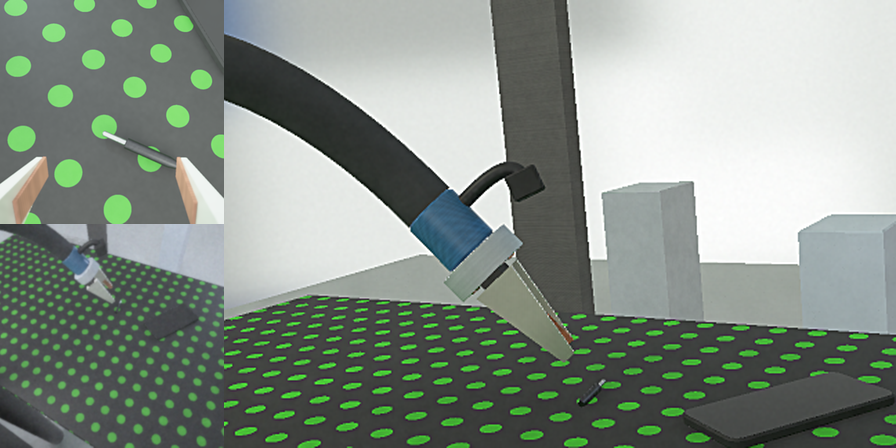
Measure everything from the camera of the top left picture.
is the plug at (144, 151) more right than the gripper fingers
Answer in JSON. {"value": true}
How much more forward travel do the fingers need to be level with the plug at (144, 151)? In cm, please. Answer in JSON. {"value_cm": 3.4}
